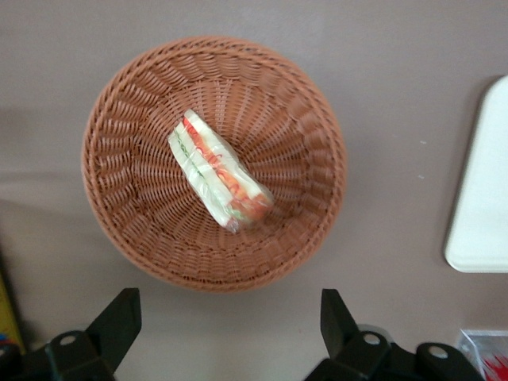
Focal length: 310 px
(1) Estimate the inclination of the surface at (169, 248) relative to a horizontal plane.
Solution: approximately 63 degrees
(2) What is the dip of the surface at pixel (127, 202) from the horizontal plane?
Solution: approximately 59 degrees
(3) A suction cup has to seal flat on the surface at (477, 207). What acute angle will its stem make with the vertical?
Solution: approximately 1 degree
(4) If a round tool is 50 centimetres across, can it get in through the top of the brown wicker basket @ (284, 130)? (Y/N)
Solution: N
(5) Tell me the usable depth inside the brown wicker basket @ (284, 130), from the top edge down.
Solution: approximately 4 centimetres
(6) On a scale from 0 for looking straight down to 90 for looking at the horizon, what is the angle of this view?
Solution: approximately 19 degrees
